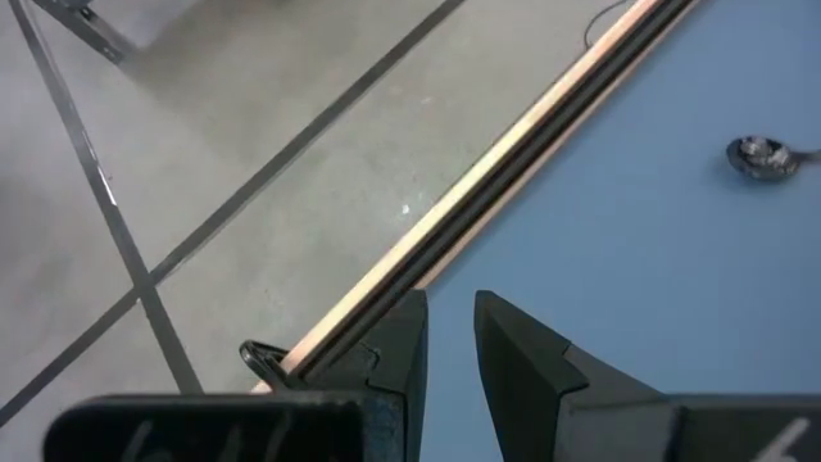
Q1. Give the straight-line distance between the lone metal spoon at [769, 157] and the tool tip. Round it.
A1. 0.33 meters

